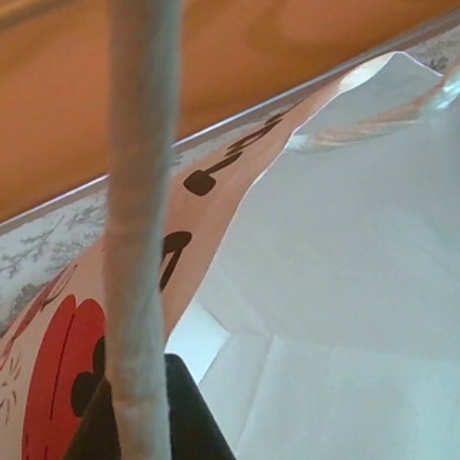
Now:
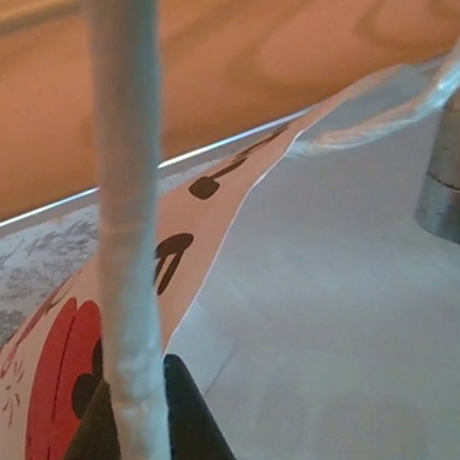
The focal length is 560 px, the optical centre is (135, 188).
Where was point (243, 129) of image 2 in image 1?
[270, 94]
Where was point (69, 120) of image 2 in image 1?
[98, 98]
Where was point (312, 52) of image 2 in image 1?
[332, 11]
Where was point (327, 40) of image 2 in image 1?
out of view
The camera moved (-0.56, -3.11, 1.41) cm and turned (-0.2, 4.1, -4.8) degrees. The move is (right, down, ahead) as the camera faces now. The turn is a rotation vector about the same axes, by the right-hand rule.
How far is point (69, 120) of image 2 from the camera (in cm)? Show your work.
In image 1: (98, 98)
Lens distortion: small
With the camera's turn undone = (98, 98) rotated by (0.2, -4.1, 4.8) degrees = (65, 91)
Shift in y = 91 − 120 = -29 px
Pixels from centre = 91 − 188 = -97 px
Depth = (focal length × move down − pixels from centre × move ahead) / shift = (560 × (-3.11) − (-97) × 1.41) / (-29) = (-1741.6 − (-136.77)) / (-29) = -1604.83 / (-29) = 55.3 cm
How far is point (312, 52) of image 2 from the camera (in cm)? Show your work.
In image 1: (332, 11)
Lens distortion: small
With the camera's turn undone = (332, 11) rotated by (0.2, -4.1, 4.8) degrees = (302, 28)
Shift in y = 28 − 52 = -24 px
Pixels from centre = 28 − 188 = -160 px
Depth = (focal length × move down − pixels from centre × move ahead) / shift = (560 × (-3.11) − (-160) × 1.41) / (-24) = (-1741.6 − (-225.6)) / (-24) = -1516 / (-24) = 63.2 cm
